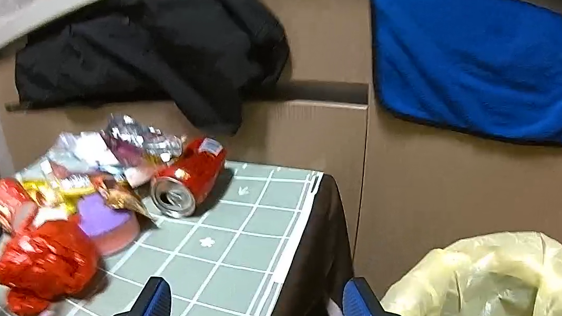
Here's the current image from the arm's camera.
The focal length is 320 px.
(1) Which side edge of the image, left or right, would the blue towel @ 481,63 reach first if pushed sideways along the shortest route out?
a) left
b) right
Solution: b
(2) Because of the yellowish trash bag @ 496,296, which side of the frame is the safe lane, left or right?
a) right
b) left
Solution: b
